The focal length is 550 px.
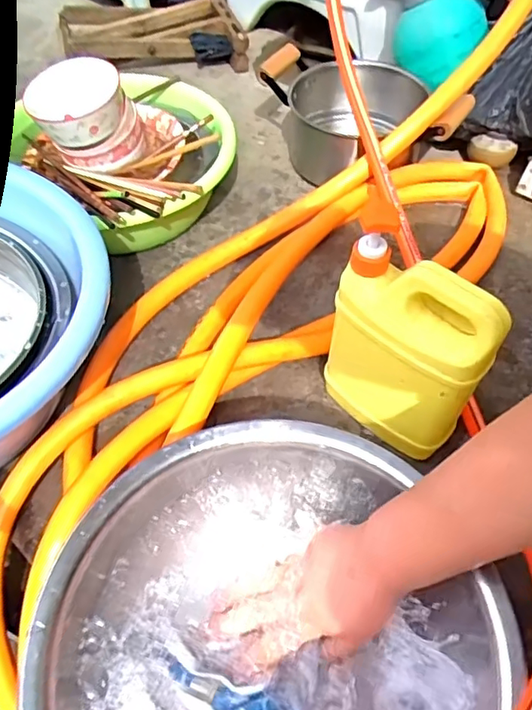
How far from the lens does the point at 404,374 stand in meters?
0.492

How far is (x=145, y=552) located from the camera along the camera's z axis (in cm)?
47.8

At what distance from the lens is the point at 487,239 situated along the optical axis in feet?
2.501

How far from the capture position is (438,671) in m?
0.416

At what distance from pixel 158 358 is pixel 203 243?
209mm

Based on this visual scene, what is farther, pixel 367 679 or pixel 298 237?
pixel 298 237

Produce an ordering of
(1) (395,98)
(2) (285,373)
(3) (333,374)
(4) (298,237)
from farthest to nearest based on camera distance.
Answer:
1. (1) (395,98)
2. (4) (298,237)
3. (2) (285,373)
4. (3) (333,374)

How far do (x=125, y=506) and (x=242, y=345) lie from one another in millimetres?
210

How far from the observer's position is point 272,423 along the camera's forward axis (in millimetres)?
489

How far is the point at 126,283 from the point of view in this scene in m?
0.748

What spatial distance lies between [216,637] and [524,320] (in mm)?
520

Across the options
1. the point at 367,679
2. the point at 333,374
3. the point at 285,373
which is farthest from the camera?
the point at 285,373

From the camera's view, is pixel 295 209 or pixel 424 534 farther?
pixel 295 209

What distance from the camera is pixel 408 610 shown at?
0.438 metres

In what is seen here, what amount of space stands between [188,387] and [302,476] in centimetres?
15.5

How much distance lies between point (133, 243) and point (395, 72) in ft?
1.637

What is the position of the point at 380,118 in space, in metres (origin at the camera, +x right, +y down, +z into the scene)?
(0.190, -0.391, 0.912)

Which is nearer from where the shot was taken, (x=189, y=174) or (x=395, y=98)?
(x=189, y=174)

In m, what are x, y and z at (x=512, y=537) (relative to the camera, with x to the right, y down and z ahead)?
(0.157, 0.117, 0.352)

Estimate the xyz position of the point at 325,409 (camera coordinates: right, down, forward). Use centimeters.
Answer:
(6.8, 6.2, 62.5)

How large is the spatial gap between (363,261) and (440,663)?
321mm

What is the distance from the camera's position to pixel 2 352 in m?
0.619

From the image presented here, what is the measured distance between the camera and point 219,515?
49.5 cm
